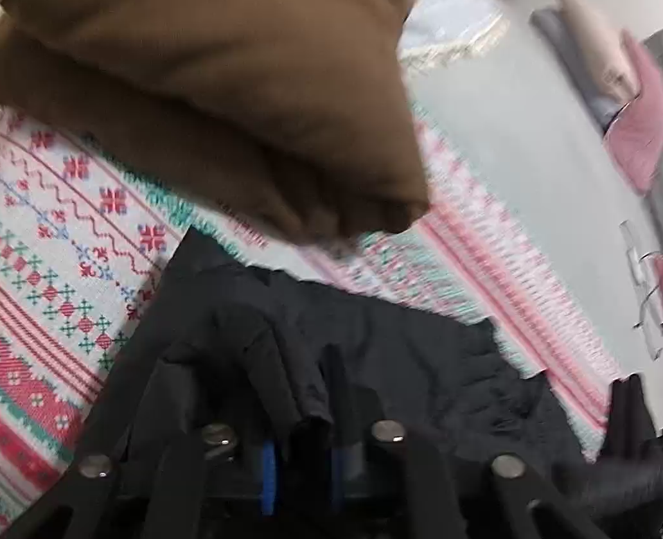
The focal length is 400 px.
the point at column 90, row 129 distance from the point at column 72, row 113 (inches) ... 0.5
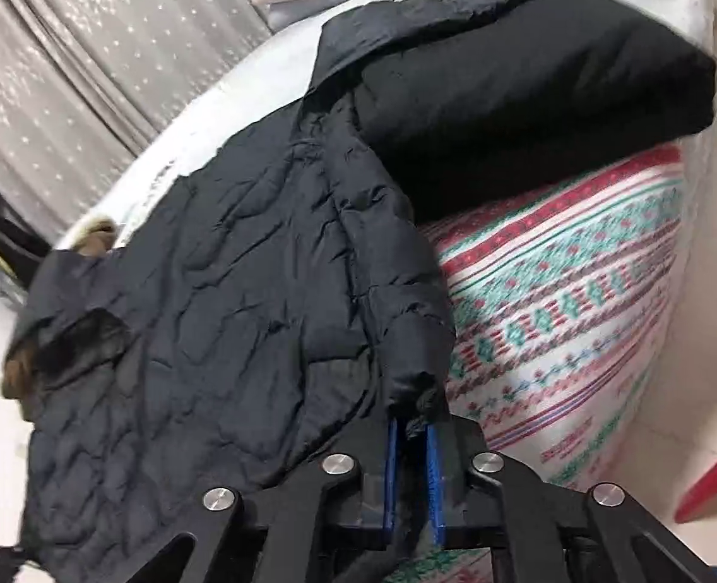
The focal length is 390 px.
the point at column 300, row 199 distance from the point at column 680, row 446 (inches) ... 34.3
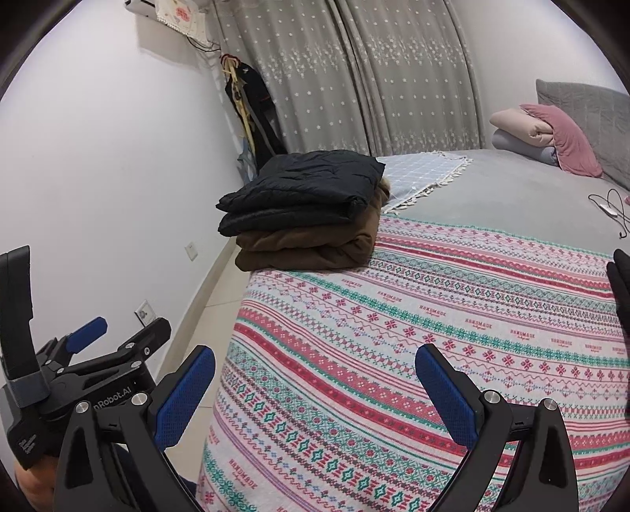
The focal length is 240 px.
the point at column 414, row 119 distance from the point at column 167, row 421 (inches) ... 102.2
